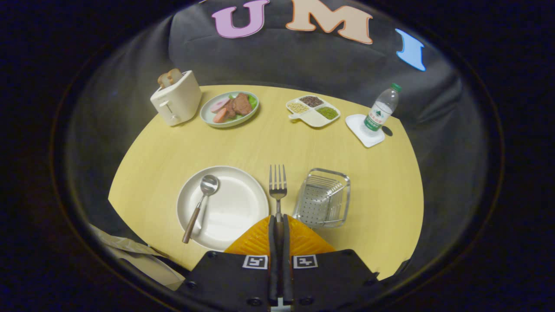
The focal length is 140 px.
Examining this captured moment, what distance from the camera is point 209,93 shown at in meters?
0.561

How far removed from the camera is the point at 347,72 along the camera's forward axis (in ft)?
1.502

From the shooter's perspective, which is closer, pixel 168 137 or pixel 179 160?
pixel 179 160

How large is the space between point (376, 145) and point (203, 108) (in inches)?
25.06

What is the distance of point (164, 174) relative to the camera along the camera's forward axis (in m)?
0.318

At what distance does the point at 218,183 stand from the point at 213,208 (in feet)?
0.223

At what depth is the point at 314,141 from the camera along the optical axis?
402 millimetres

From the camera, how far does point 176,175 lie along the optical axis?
32.0cm

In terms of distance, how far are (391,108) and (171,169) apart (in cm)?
67.7

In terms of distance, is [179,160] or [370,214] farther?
[179,160]

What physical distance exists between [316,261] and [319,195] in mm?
254

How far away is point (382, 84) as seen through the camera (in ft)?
1.423

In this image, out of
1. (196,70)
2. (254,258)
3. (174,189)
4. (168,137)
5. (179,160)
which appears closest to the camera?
(254,258)

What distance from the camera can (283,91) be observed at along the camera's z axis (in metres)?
0.570

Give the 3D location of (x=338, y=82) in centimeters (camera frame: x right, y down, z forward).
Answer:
(27.2, -42.3, 52.8)

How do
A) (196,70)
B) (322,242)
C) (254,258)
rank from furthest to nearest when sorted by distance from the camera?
(196,70) > (322,242) > (254,258)

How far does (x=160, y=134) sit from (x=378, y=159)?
79.7 centimetres

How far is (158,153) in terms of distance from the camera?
1.172 feet

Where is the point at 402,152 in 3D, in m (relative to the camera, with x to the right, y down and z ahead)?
(0.458, -0.039, 0.390)

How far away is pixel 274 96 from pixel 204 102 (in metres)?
0.310

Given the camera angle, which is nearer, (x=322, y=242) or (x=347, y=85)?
(x=322, y=242)

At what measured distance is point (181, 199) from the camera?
0.838 feet

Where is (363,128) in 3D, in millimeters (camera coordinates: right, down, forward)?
(285, -131, 418)
